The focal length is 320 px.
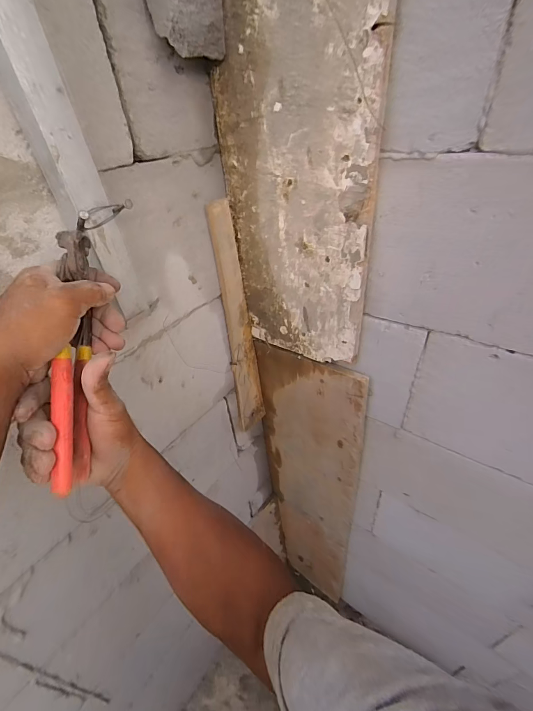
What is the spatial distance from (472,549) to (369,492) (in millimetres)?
210

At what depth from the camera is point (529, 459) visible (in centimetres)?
46.5

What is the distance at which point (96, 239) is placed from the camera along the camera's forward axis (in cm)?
31.5

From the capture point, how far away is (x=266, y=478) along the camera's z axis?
92.9 cm

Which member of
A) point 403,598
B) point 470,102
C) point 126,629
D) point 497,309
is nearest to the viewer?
point 470,102

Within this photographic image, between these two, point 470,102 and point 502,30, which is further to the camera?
point 470,102

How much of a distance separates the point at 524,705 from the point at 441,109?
127.2cm

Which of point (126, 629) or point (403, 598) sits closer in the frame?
point (126, 629)

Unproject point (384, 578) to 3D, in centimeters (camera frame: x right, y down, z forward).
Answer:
(34.4, 65.2, 94.2)

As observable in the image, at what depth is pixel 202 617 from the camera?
295 mm

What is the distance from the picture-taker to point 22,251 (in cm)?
30.6

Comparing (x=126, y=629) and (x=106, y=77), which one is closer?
(x=106, y=77)

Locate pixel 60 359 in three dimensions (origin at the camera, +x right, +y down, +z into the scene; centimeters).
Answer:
(-16.8, 0.3, 26.4)

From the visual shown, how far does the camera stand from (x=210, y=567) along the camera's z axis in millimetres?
296

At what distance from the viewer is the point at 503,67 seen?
26.4cm

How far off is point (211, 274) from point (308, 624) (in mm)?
434

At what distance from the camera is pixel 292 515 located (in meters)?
1.044

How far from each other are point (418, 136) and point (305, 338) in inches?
11.94

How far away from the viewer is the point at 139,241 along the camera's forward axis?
39.6 centimetres

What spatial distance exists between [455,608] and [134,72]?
1160 millimetres

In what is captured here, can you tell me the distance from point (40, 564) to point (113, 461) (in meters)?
0.276

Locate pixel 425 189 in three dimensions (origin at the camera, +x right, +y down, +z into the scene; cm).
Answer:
(16.9, -17.6, 34.3)

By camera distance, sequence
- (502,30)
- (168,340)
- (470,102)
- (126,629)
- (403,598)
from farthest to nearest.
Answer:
(403,598) → (126,629) → (168,340) → (470,102) → (502,30)
